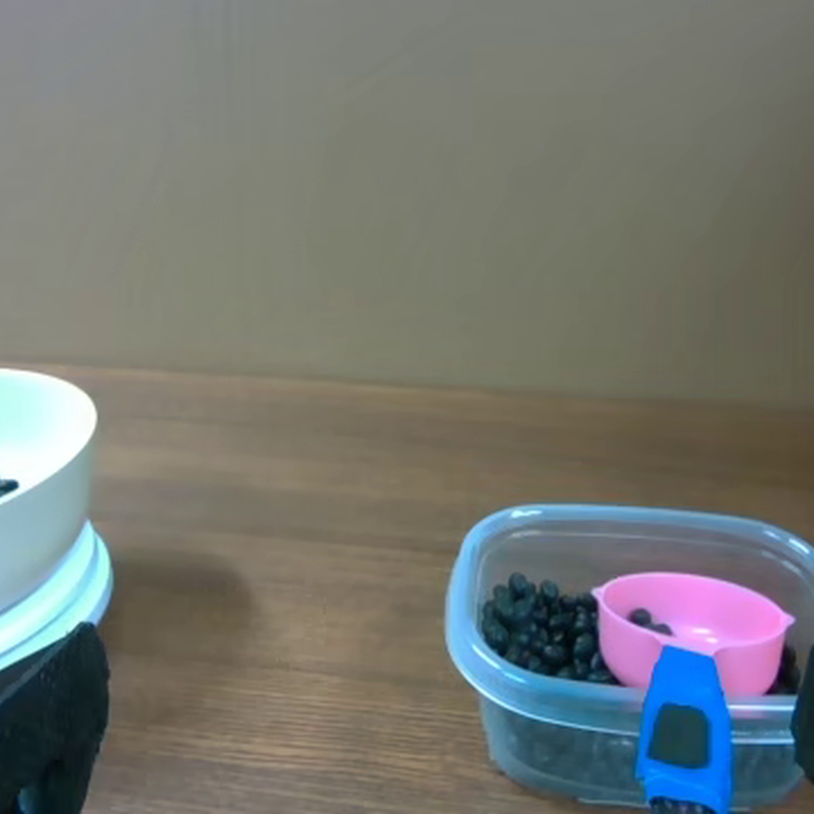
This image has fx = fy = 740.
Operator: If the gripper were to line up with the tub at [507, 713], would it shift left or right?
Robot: Pretty sure it's right.
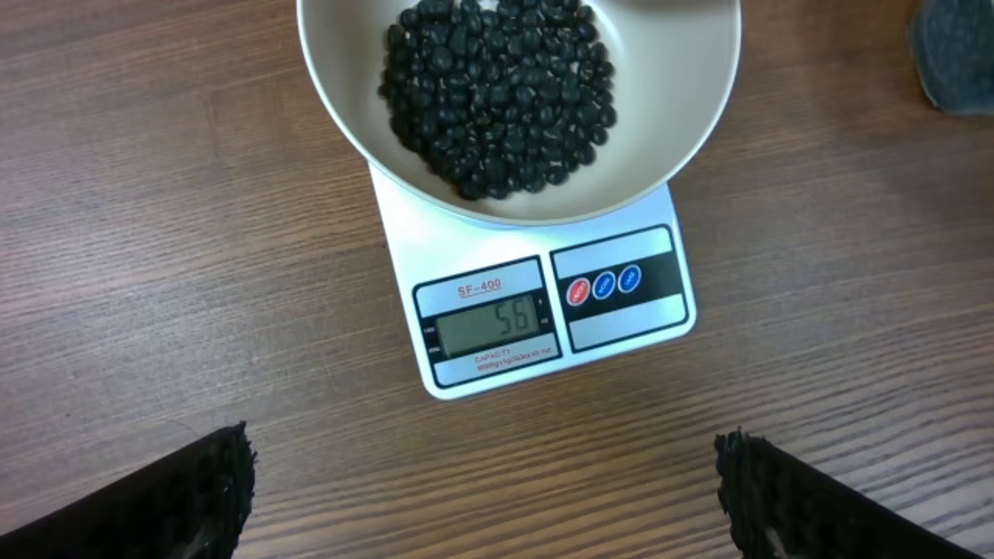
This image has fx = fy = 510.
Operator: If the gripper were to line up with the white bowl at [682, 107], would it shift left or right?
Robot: Pretty sure it's right.
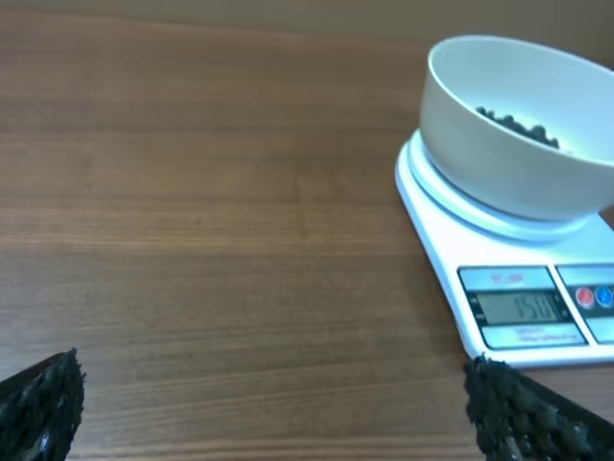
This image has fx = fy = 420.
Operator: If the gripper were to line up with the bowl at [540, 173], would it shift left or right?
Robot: Pretty sure it's right.
